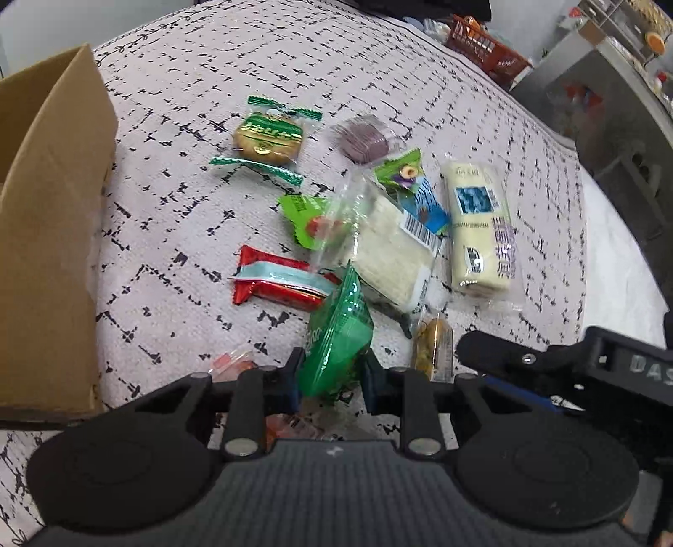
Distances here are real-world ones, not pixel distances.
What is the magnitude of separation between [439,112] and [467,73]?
173 mm

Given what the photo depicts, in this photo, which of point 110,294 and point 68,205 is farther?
point 110,294

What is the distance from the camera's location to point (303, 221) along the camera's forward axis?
0.173 metres

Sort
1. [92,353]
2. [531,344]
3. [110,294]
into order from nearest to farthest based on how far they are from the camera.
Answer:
1. [92,353]
2. [110,294]
3. [531,344]

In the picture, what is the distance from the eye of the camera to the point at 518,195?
0.885 feet

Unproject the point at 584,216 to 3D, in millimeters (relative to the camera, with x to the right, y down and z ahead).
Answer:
(326, -83, 304)

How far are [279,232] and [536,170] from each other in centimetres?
31.8

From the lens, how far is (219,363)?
0.149 metres

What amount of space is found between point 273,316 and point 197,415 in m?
0.094

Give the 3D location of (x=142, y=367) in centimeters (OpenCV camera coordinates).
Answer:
(-10.0, 4.6, 13.7)

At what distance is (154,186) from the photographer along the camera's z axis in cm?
18.1

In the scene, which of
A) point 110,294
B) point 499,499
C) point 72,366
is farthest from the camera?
point 110,294

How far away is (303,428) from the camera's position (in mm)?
145

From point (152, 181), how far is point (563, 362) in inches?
9.63

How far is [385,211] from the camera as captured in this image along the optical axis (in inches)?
6.57

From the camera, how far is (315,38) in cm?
30.1

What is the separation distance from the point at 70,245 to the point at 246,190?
0.120 m

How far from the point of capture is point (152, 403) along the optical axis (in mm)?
74

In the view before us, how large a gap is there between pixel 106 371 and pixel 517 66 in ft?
2.374

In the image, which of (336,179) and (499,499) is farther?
(336,179)

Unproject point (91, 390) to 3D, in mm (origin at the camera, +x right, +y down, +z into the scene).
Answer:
(-116, 53, 110)

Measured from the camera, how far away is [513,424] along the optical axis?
0.199 feet

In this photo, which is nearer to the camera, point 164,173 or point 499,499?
point 499,499
